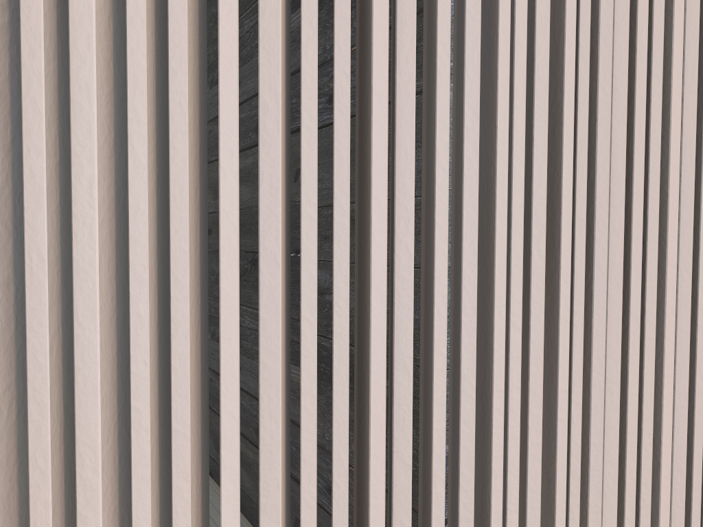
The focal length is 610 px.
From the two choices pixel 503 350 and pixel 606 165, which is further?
pixel 606 165

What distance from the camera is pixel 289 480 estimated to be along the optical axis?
19.2 inches

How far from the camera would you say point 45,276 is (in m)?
0.36

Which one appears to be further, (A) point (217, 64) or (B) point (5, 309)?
(A) point (217, 64)

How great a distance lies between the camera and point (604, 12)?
23.2 inches

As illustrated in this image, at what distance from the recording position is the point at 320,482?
5.32ft

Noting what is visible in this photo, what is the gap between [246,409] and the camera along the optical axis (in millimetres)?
2111

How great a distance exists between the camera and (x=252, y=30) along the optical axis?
6.56ft

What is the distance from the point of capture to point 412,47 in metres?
0.48

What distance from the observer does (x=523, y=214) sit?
0.54 meters

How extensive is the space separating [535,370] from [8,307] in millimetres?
432

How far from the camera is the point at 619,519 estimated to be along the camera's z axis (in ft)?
2.13

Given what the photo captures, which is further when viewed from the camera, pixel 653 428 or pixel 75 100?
pixel 653 428

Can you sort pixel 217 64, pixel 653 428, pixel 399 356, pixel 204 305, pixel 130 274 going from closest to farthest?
pixel 130 274
pixel 204 305
pixel 399 356
pixel 653 428
pixel 217 64

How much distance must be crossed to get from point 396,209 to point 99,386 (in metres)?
0.25

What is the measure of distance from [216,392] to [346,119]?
2.13 m

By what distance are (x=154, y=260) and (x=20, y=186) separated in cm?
9

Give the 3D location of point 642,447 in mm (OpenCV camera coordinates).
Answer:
(311, 196, 649)

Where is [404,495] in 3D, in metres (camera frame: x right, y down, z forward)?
(0.04, 0.19, 0.49)

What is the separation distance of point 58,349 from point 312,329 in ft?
0.55

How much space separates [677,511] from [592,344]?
0.25 m

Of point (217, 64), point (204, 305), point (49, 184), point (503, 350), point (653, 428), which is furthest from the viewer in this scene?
point (217, 64)

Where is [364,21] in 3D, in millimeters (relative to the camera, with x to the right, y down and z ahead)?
(10, -194, 489)
